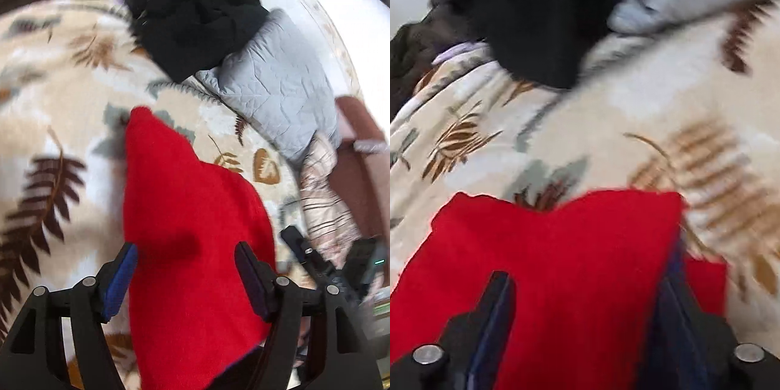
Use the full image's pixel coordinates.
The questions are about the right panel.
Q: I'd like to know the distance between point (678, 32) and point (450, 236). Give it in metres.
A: 0.301 metres
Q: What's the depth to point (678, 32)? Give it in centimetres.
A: 37.2 centimetres
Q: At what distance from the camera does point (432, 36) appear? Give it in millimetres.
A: 644 millimetres
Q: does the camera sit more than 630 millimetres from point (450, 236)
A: no
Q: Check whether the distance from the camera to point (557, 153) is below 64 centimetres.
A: yes
